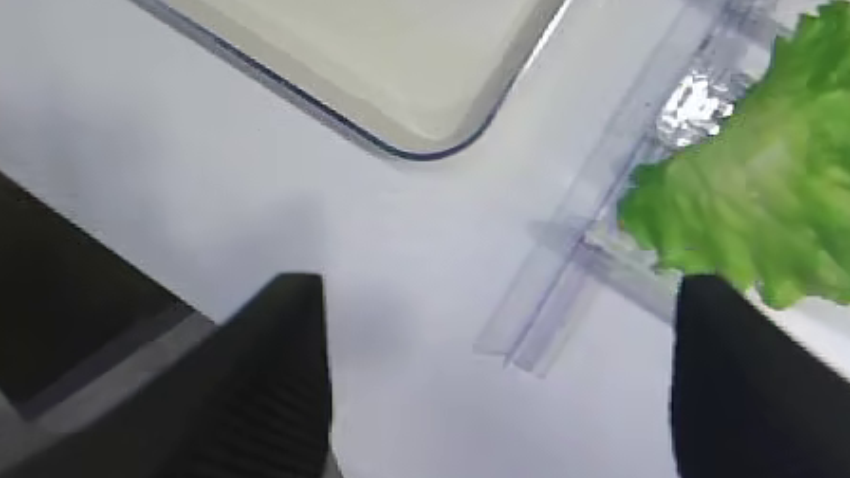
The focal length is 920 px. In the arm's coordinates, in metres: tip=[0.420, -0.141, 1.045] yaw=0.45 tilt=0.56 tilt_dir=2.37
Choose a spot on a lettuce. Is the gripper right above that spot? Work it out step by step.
Lettuce: at (788, 205)
Where the gripper would land: (627, 283)
Error right in the image ≈ 0.054 m
Error up in the image ≈ 0.026 m
Image right, in the arm's axes = (cos(yaw), sin(yaw)) = (cos(0.45), sin(0.45)) = (0.900, 0.435)
Image up, in the arm's axes = (-sin(yaw), cos(yaw)) = (-0.435, 0.900)
Move = error right × image right + error up × image up = 0.054 × (0.900, 0.435) + 0.026 × (-0.435, 0.900) = (0.037, 0.047) m
Target = tip + move = (0.420, -0.141) + (0.037, 0.047) = (0.457, -0.094) m
Distance to move = √(0.037² + 0.047²) = 0.060 m
Lined up (within 0.02 m)? 0.060 ≥ 0.02, so no
